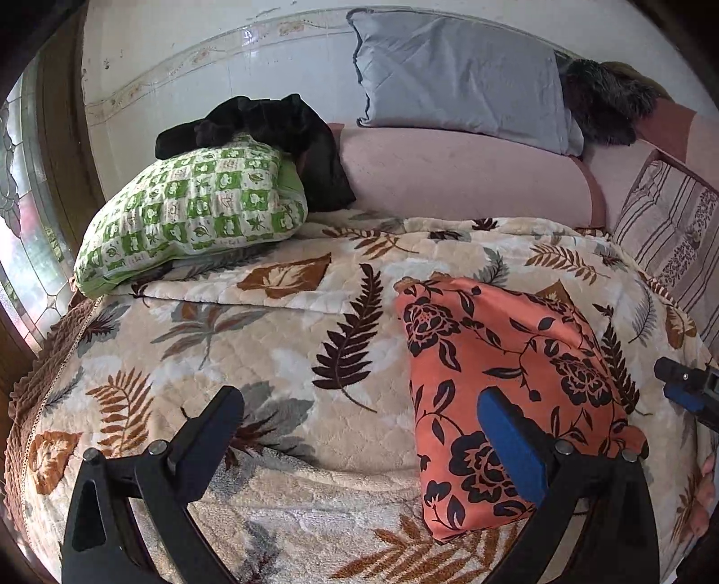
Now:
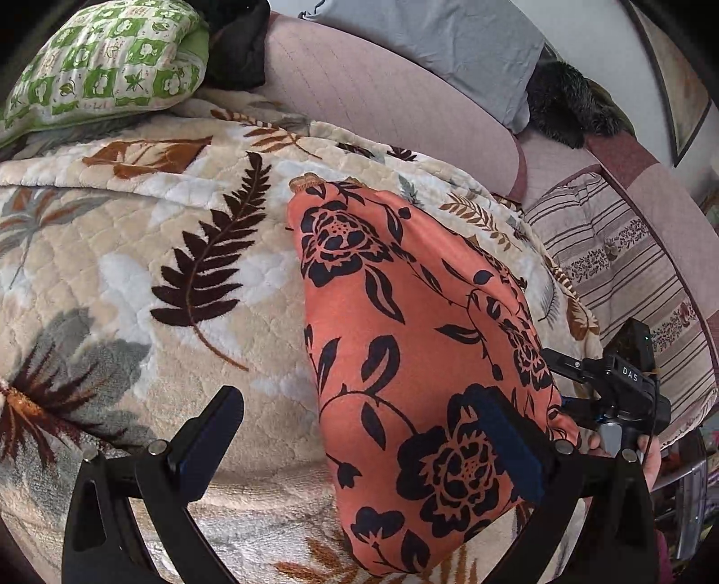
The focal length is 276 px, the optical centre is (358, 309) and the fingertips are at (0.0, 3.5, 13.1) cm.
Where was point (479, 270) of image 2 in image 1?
[542, 318]
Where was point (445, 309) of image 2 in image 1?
[497, 358]
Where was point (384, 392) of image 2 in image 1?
[445, 412]
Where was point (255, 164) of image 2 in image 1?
[367, 273]
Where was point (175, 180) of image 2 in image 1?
[314, 296]
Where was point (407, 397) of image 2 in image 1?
[458, 414]
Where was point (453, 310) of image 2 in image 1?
[505, 357]
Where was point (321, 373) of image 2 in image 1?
[416, 407]
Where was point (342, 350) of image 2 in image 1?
[424, 391]
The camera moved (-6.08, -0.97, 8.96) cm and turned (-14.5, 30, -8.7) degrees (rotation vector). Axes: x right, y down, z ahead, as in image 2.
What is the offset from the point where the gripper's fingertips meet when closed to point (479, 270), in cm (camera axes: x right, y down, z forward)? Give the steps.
Same point in image 1: (542, 318)
Lens distortion: too large to triangulate
Estimated depth ≈ 23.7 cm
Right of the camera ≈ 11.2 cm
Down from the camera ≈ -3.6 cm
Offset = (right, down, depth) - fingertips = (11.2, -3.6, 23.7) - (0.0, 3.5, 13.1) = (11.2, -7.1, 10.6) cm
If I closed now, would that point be between the fingertips? no
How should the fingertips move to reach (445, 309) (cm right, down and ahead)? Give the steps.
Same point in image 1: (497, 358)
Lens distortion: too large to triangulate
Estimated depth ≈ 16.2 cm
Right of the camera ≈ 5.3 cm
Down from the camera ≈ 0.0 cm
Offset = (right, down, depth) - fingertips = (5.3, 0.0, 16.2) - (0.0, 3.5, 13.1) = (5.3, -3.5, 3.1) cm
If I closed now, would that point be between the fingertips? no
